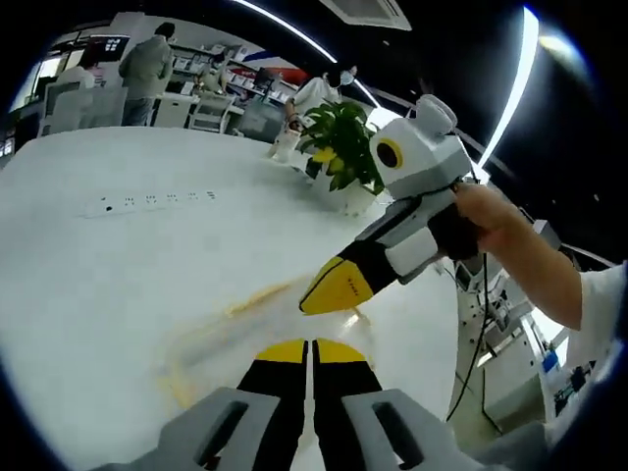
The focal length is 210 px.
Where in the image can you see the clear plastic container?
(231, 330)

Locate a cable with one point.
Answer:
(480,339)

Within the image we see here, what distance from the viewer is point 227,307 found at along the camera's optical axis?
0.217 meters

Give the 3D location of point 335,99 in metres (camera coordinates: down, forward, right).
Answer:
(-1.108, 1.317, 0.188)

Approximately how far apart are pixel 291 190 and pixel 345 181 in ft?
0.533

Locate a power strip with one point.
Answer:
[147, 201]

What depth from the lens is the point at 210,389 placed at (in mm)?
136

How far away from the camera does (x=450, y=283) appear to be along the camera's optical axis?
26.63 inches

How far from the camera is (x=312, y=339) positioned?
0.238 metres

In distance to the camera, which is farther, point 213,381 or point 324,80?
point 324,80

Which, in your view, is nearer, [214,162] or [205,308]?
[205,308]

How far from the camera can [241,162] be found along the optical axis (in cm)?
61.2

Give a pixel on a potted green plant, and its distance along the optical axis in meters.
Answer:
(343, 147), 0.505 meters

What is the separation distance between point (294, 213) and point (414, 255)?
0.397 m

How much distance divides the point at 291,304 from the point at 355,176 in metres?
0.415

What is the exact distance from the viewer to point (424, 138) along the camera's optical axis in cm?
11.3

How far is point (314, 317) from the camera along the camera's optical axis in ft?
0.882

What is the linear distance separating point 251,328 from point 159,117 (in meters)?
2.926

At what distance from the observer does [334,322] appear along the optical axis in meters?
0.277

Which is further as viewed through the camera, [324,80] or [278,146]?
[324,80]

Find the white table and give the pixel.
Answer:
(118, 265)

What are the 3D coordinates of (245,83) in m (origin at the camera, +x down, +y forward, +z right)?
(-3.840, 3.731, -1.566)
